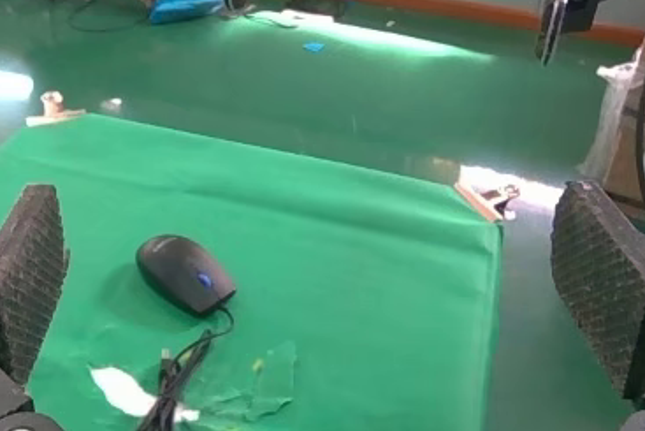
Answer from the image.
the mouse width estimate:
64 mm
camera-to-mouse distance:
741 mm
